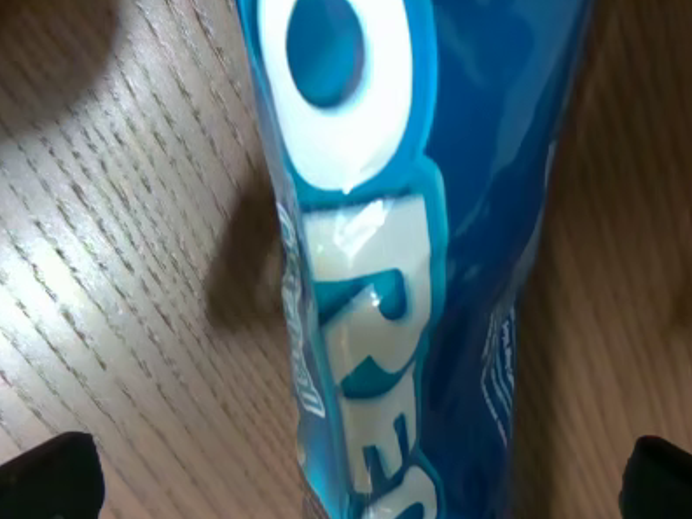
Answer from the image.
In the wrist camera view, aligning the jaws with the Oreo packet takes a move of 0.6 cm right and 6.7 cm up.
